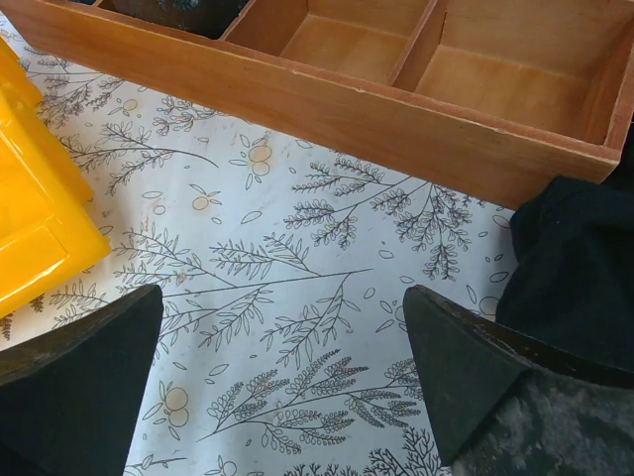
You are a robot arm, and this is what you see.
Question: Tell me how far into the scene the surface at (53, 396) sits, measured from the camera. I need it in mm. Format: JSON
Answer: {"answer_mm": 77}

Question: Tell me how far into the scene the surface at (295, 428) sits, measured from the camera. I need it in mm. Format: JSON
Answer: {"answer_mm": 173}

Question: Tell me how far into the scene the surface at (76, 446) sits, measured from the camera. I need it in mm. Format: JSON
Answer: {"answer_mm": 86}

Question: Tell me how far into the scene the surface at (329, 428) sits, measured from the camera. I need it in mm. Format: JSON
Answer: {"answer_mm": 172}

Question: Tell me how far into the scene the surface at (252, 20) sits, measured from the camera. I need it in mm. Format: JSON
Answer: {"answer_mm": 217}

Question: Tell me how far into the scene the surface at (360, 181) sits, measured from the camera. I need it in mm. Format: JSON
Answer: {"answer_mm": 221}

